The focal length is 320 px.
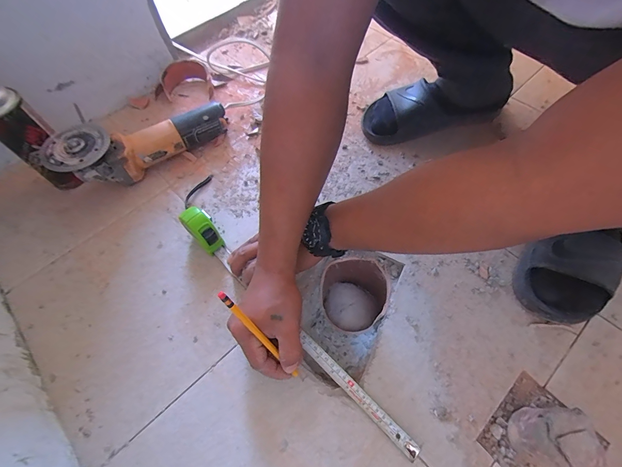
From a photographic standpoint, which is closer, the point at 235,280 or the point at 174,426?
the point at 174,426

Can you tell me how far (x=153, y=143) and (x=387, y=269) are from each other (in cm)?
44.2

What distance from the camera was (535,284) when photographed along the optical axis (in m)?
0.423

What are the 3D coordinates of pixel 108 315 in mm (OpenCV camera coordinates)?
(-289, 117, 451)

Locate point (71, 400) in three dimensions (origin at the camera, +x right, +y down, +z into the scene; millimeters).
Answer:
(-306, 213, 404)

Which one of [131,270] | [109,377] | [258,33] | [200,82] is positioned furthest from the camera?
[258,33]

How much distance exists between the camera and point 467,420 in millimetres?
370

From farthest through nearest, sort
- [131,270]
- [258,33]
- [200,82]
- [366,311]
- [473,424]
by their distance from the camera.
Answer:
[258,33], [200,82], [366,311], [131,270], [473,424]

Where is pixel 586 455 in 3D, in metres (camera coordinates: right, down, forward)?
(0.259, 0.209, 0.297)

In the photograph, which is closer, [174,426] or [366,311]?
[174,426]

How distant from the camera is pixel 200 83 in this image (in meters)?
0.709

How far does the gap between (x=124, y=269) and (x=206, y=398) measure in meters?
0.236

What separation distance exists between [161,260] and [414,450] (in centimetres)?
42.2

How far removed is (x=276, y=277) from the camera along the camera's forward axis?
0.359 meters

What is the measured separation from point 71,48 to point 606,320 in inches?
37.45

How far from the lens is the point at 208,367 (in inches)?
16.23

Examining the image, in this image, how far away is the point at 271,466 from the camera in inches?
14.00

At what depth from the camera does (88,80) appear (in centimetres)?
61.9

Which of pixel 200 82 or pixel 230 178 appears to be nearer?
pixel 230 178

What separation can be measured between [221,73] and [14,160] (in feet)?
1.461

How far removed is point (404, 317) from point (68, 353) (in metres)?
0.458

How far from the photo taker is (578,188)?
0.535ft

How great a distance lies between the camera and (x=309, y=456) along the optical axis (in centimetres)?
35.9
